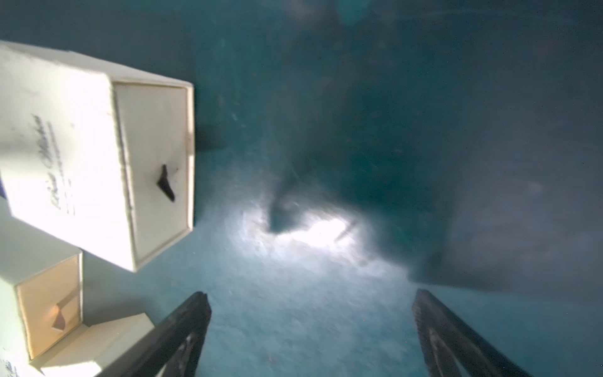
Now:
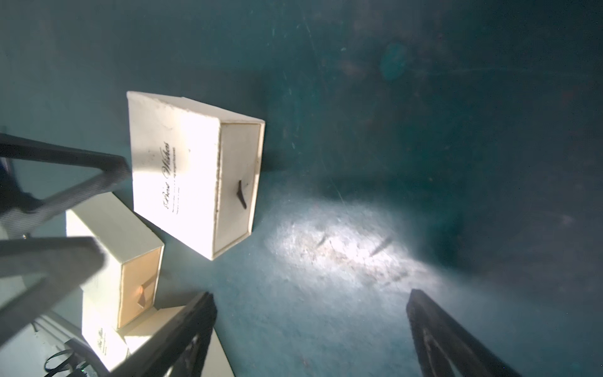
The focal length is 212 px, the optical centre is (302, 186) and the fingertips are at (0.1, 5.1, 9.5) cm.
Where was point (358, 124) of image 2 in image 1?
[313, 86]
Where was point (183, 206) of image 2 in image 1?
[80, 205]
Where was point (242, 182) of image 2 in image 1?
[167, 166]
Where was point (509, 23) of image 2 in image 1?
out of view
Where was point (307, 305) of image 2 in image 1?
[268, 301]
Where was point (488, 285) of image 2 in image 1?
[458, 262]
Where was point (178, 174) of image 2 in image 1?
[64, 160]
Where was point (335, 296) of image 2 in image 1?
[298, 288]
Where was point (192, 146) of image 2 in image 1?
[76, 118]
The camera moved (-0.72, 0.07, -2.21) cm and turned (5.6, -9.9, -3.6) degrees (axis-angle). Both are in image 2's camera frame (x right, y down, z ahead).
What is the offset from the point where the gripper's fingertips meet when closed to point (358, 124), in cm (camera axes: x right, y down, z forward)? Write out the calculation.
Same point in image 1: (313, 86)
Lens distortion: small
Without the rotation = (313, 86) rotated by (-5.6, 9.9, 3.6) degrees = (355, 110)
Disparity in y = 110 - 124 = -14 px
Pixels from centre = 110 - 186 = -76 px
Depth = (focal length * move down - pixels from centre * move ahead) / disparity = (212 * 0.07 - (-76) * (-2.21)) / (-14) = (14.84 - 167.96) / (-14) = -153.12 / (-14) = 10.9 cm
Right of the camera ~ 2.9 cm
Down from the camera ~ -3.0 cm
Offset = (right, down, depth) - fingertips = (2.9, -3.0, 10.9) - (0.1, 5.1, 9.5) = (2.8, -8.1, 1.4) cm
If I closed now, would that point be between the fingertips? no
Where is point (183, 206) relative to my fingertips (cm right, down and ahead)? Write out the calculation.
Same point in image 1: (80, 205)
Lens distortion: small
Without the rotation = (80, 205) rotated by (-5.6, 9.9, 3.6) degrees = (143, 211)
Disparity in x = 143 - 183 = -40 px
Pixels from centre = 143 - 302 = -159 px
Depth = (focal length * move right - pixels from centre * move ahead) / disparity = (212 * (-0.72) - (-159) * (-2.21)) / (-40) = (-152.64 - 351.39) / (-40) = -504.03 / (-40) = 12.6 cm
Right of the camera = (x - centre x) * depth / focal length = (183 - 302) * 12.6 / 212 = -7.1 cm
Down from the camera = (y - centre y) * depth / focal length = (206 - 186) * 12.6 / 212 = 1.2 cm
Offset = (right, down, depth) - fingertips = (-7.1, 1.2, 12.6) - (0.1, 5.1, 9.5) = (-7.2, -3.9, 3.1) cm
If I closed now, would that point be between the fingertips? no
